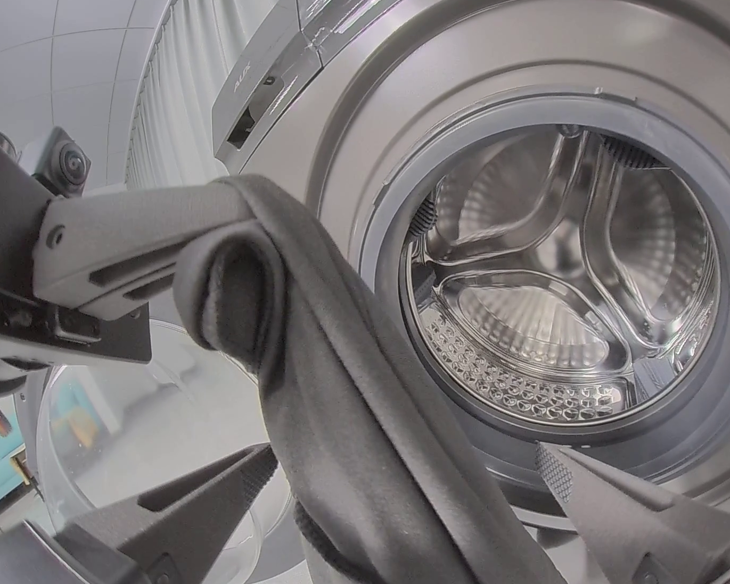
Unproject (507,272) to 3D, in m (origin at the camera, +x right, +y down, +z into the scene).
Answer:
(0.249, -0.036, 0.447)

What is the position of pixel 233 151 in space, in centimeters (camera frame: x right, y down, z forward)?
(-16.7, -17.4, 31.4)

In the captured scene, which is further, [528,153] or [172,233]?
[528,153]

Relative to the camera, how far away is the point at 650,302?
11.59 inches

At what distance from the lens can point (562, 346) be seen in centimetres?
41.1

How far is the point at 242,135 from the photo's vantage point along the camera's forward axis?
29.2 centimetres

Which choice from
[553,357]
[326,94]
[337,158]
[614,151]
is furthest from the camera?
[553,357]

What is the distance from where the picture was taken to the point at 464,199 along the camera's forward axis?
478 millimetres

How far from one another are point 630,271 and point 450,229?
0.33 m

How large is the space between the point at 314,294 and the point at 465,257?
47.7 cm

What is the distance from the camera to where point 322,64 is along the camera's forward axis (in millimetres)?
189

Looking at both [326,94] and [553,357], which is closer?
[326,94]

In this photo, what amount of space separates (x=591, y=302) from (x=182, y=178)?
2304 mm

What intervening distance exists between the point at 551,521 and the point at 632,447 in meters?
0.12

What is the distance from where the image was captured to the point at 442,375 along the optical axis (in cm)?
31.9

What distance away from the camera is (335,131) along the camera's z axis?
0.21 metres

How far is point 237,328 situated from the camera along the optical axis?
0.201 ft

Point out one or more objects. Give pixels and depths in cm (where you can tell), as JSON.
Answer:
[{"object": "hanging garment", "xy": [391, 472]}, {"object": "drum", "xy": [562, 302], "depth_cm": 39.7}]
